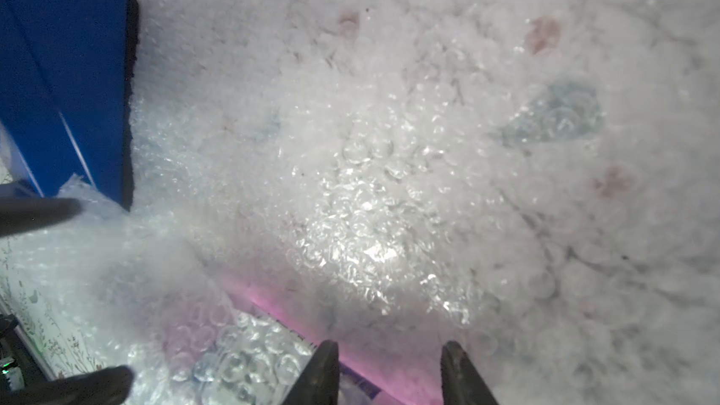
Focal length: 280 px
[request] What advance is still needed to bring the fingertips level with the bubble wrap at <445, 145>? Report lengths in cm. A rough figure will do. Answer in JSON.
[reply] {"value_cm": 5}
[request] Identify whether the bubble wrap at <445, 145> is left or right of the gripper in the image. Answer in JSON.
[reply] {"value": "right"}
